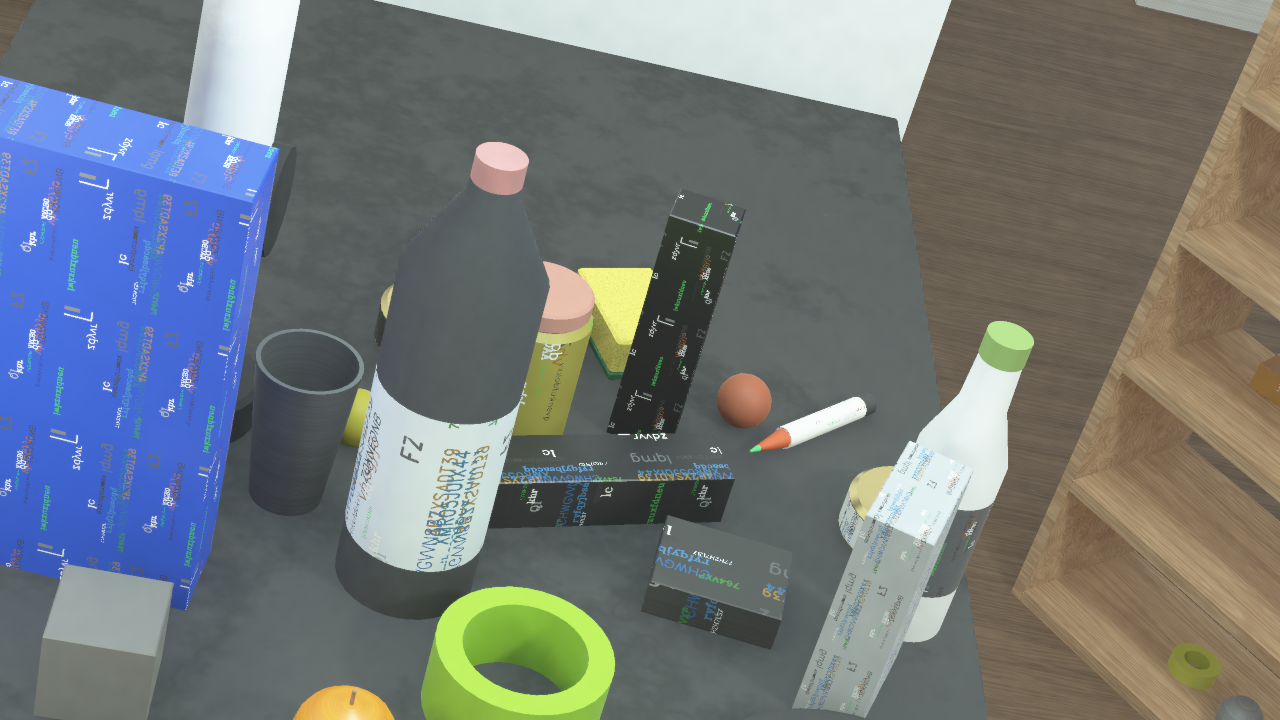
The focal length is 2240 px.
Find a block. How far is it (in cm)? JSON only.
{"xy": [102, 646], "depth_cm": 121.7}
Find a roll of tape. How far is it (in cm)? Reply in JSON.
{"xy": [524, 642], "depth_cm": 136.2}
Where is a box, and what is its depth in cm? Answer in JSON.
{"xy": [883, 582], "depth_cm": 132.7}
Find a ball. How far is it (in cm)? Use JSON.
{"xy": [744, 400], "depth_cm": 160.4}
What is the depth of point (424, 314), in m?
1.260
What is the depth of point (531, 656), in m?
1.367
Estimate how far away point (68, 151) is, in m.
1.173
